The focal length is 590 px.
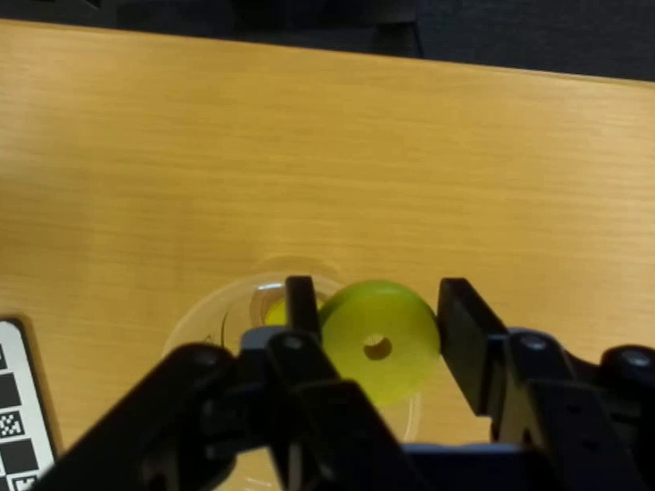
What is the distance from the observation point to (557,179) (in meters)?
0.302

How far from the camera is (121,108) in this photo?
290mm

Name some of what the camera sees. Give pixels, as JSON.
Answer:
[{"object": "clear cup", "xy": [203, 320]}]

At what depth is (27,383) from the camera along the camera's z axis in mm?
313

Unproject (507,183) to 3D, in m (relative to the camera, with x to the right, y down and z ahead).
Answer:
(0.089, -0.031, 0.302)

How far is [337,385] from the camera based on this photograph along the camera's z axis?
10.4 centimetres

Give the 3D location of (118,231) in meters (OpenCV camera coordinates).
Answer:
(-0.112, -0.007, 0.303)

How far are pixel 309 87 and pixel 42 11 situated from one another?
3.942 feet

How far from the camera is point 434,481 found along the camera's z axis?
3.57 inches

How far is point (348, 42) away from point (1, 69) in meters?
1.059

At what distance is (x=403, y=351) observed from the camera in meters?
0.169

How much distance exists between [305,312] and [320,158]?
0.167 meters

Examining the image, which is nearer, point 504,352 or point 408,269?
point 504,352

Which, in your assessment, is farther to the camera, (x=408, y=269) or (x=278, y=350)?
(x=408, y=269)

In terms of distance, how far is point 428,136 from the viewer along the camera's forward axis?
29.7 cm

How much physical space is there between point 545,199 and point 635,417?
0.648 feet

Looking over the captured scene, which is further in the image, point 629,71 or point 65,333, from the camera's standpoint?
point 629,71

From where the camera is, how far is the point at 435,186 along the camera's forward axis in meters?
0.302
